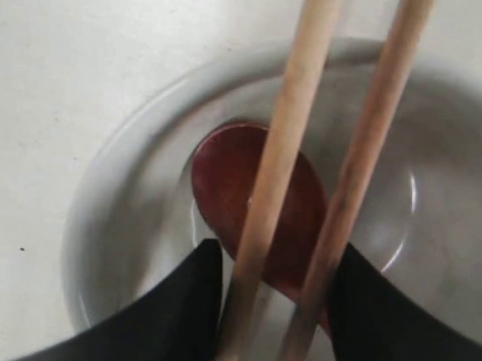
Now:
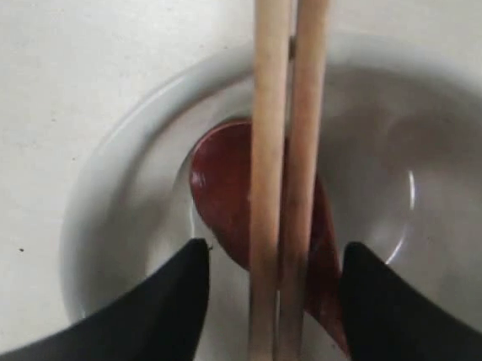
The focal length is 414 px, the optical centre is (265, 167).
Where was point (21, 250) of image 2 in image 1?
[22, 249]
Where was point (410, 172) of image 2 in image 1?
[412, 175]
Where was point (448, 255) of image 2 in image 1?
[449, 257]
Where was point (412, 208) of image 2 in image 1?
[413, 210]
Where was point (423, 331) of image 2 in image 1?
on the gripper
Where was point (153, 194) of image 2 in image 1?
[155, 195]
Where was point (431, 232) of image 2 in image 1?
[431, 234]
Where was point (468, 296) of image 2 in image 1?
[468, 298]
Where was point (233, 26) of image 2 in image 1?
[237, 27]
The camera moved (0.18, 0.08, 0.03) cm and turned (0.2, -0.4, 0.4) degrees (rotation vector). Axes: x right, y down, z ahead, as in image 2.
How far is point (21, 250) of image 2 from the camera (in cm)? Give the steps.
Same point in image 1: (22, 249)
Lens distortion: small
Corrected for the turn = (22, 249) rotated by (-0.2, 0.4, -0.4) degrees = (26, 252)
Shift in x = 26 − 21 = 5 px, too small to triangulate
Depth ≈ 16.6 cm
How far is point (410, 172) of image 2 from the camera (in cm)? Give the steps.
Same point in image 1: (412, 175)
Lens distortion: small
Corrected for the turn = (412, 175) rotated by (-0.2, 0.4, -0.4) degrees = (415, 175)
Shift in x = 415 − 410 = 5 px, too small to triangulate
Depth ≈ 14.6 cm
